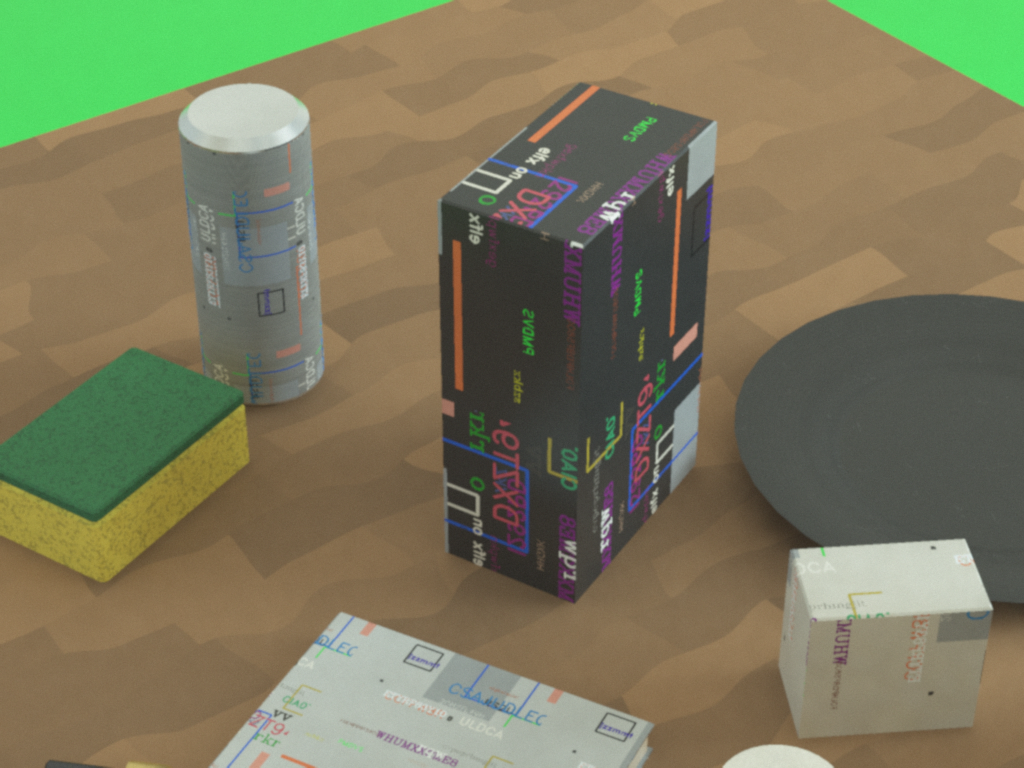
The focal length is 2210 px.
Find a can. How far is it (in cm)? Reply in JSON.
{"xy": [254, 240], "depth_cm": 90.5}
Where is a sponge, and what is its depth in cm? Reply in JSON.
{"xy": [119, 462], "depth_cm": 86.9}
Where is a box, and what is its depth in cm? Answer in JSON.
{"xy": [883, 638], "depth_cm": 77.4}
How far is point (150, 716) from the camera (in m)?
0.809
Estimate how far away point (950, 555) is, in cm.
79.3
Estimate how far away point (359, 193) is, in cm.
110.3
